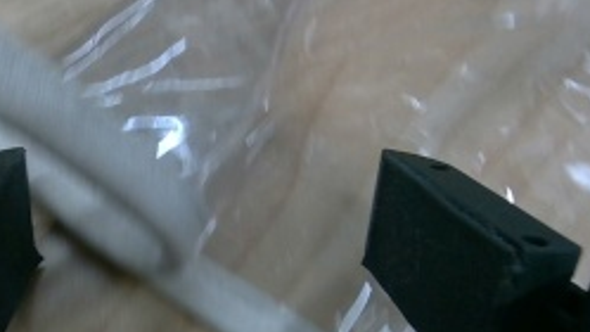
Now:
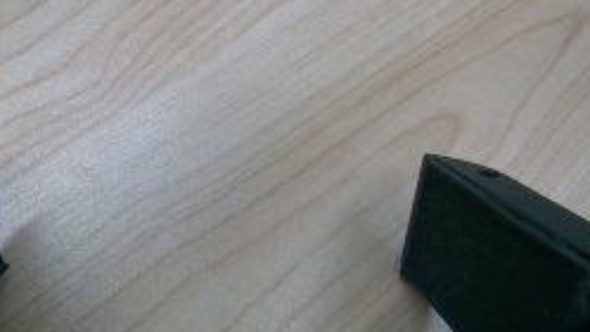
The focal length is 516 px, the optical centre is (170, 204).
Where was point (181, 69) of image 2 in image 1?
out of view
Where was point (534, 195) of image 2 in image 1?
on the gripper
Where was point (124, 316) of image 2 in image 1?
moved
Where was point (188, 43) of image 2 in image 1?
out of view
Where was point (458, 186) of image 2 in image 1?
on the gripper
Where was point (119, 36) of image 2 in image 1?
out of view
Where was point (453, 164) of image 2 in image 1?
on the gripper
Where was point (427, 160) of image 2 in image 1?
on the gripper
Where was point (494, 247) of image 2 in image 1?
on the gripper
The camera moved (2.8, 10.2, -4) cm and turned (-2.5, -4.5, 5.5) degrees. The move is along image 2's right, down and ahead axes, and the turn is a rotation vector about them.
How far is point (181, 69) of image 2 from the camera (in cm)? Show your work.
In image 1: out of view, so can't triangulate
Depth by eye ~ 12.2 cm
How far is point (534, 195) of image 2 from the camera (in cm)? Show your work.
In image 1: it moves with the camera, so can't triangulate
Depth by eye ~ 7.5 cm
